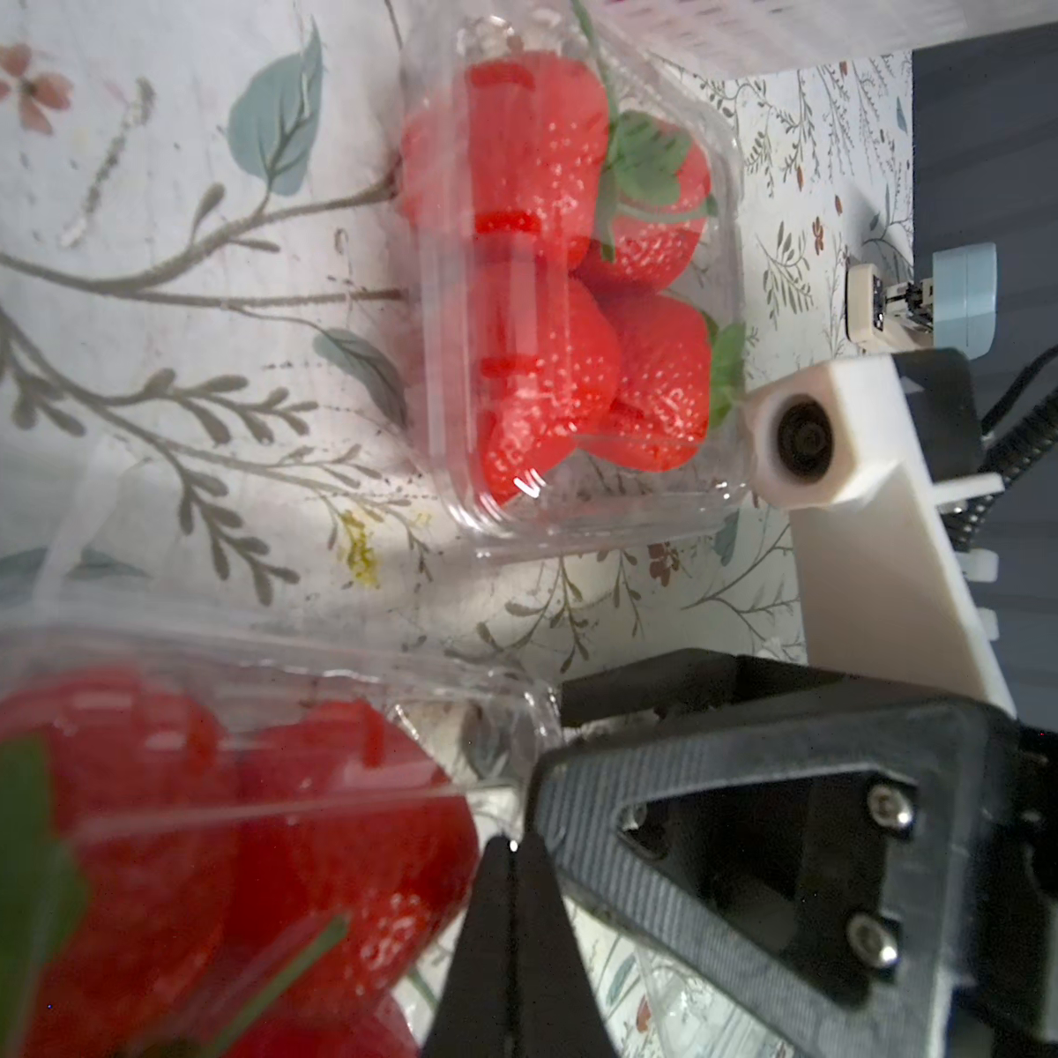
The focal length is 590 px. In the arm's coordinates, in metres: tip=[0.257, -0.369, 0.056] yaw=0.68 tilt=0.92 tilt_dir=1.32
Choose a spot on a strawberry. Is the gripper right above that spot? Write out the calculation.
Strawberry: at (525, 104)
Going straight down, the gripper lands at: (370, 792)
Error right in the picture ≈ 0.005 m
Error up in the picture ≈ 0.119 m
Picture right, in the arm's axes = (cos(yaw), sin(yaw)) = (cos(0.68), sin(0.68)) = (0.778, 0.629)
Picture up, in the arm's axes = (-sin(yaw), cos(yaw)) = (-0.629, 0.778)
Move = error right × picture right + error up × picture up = 0.005 × (0.778, 0.629) + 0.119 × (-0.629, 0.778) = (-0.071, 0.096) m
Target = tip + move = (0.257, -0.369) + (-0.071, 0.096) = (0.186, -0.273) m
Distance to move = √((-0.071)² + 0.096²) = 0.119 m
Lined up (within 0.02 m)? 0.119 ≥ 0.02, so no
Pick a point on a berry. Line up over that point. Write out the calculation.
Berry: at (649, 435)
Going straight down, the gripper lands at: (370, 792)
Error right in the picture ≈ 0.048 m
Error up in the picture ≈ 0.070 m
Picture right, in the arm's axes = (cos(yaw), sin(yaw)) = (cos(0.68), sin(0.68)) = (0.778, 0.629)
Picture up, in the arm's axes = (-sin(yaw), cos(yaw)) = (-0.629, 0.778)
Move = error right × picture right + error up × picture up = 0.048 × (0.778, 0.629) + 0.070 × (-0.629, 0.778) = (-0.007, 0.085) m
Target = tip + move = (0.257, -0.369) + (-0.007, 0.085) = (0.250, -0.284) m
Distance to move = √((-0.007)² + 0.085²) = 0.085 m
Lined up already (within 0.02 m)? 0.085 ≥ 0.02, so no
